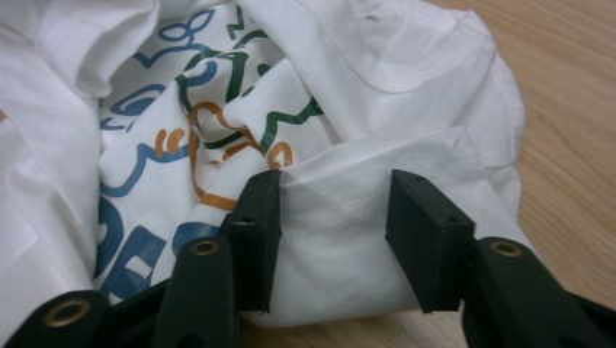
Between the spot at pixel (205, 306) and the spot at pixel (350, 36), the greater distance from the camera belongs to the spot at pixel (350, 36).
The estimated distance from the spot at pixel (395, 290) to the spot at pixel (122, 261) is 0.080 m.
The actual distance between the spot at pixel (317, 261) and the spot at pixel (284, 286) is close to 0.012 m.
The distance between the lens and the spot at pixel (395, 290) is 0.088 m.
